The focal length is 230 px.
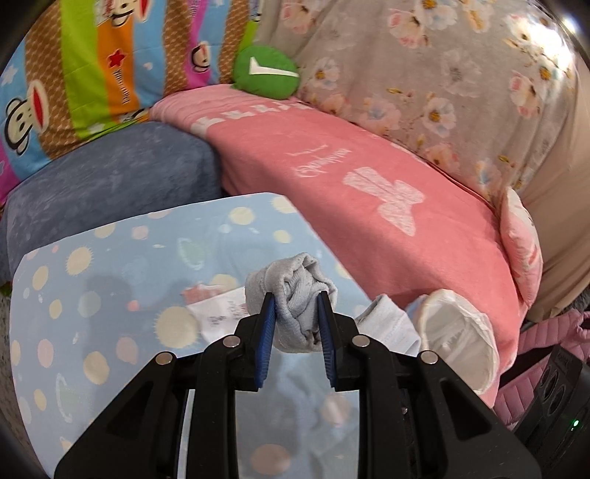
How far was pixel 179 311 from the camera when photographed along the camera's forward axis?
273 millimetres

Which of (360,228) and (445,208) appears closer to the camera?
(360,228)

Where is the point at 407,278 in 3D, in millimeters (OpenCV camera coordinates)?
(253, 88, 466)

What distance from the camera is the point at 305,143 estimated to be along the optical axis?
65.4 centimetres

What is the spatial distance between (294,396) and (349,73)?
115.9 centimetres

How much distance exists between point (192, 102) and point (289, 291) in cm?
89.3

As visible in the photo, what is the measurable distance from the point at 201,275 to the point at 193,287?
26 mm

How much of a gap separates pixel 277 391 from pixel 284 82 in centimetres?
121.5

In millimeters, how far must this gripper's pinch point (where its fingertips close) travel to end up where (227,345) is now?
65

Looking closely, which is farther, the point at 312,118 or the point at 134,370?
the point at 312,118

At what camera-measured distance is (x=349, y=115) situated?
0.987 meters

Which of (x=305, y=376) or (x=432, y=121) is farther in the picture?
(x=432, y=121)

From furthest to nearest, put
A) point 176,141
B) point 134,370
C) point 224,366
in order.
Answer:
point 176,141
point 134,370
point 224,366

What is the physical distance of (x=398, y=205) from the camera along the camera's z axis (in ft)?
1.777

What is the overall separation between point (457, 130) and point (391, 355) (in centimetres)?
104.4

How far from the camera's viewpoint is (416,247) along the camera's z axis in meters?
0.446

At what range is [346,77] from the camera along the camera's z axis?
0.846 metres

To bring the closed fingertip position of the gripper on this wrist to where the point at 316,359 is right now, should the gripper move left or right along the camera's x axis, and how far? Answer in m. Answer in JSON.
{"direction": "right", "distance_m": 0.029}

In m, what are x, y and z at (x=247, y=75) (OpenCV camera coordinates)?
(-0.238, -0.802, 0.884)

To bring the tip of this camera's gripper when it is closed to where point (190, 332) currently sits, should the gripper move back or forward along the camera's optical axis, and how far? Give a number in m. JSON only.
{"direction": "forward", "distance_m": 0.128}

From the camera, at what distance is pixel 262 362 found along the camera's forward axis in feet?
0.234

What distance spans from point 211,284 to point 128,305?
0.135 meters

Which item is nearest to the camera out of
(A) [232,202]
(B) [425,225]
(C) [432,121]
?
(A) [232,202]

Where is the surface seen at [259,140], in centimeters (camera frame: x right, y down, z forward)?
(-10.0, -27.5, 58.6)

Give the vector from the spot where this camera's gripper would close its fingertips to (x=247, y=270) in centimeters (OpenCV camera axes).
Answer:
(-7.6, 1.5, 22.0)

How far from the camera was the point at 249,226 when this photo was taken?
1.372 feet

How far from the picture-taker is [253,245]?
389 millimetres
